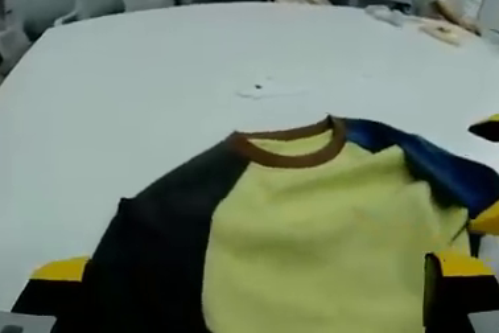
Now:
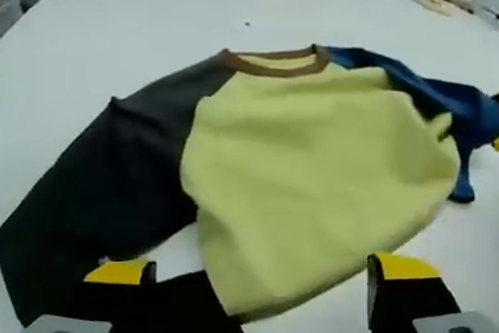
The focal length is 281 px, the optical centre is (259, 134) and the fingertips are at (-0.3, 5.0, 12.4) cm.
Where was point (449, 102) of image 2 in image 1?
[466, 194]
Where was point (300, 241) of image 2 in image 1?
out of view
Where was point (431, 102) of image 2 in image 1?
[448, 194]
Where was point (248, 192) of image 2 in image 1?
[266, 319]
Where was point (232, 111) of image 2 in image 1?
[248, 220]
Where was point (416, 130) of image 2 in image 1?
[434, 234]
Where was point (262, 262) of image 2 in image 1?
out of view
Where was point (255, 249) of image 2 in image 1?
out of view
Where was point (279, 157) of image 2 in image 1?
[295, 275]
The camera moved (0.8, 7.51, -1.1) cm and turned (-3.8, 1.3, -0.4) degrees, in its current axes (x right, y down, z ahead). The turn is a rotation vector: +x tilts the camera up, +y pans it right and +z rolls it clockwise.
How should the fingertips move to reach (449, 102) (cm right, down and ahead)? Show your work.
Match in image 1: (466, 194)
Lens distortion: too large to triangulate
Estimated depth ≈ 22.5 cm
Right of the camera ≈ 18.3 cm
Down from the camera ≈ -3.1 cm
Offset = (right, down, depth) - fingertips = (18.3, -3.1, 22.5) - (-0.3, 5.0, 12.4) = (18.6, -8.1, 10.1) cm
Would the fingertips close on that exact spot? no
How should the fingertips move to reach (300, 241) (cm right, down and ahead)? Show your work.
Match in image 1: out of view, so can't triangulate
Estimated depth ≈ 15.1 cm
Right of the camera ≈ 2.3 cm
Down from the camera ≈ 6.1 cm
Offset = (right, down, depth) - fingertips = (2.3, 6.1, 15.1) - (-0.3, 5.0, 12.4) = (2.6, 1.1, 2.7) cm
Would the fingertips close on that exact spot? no
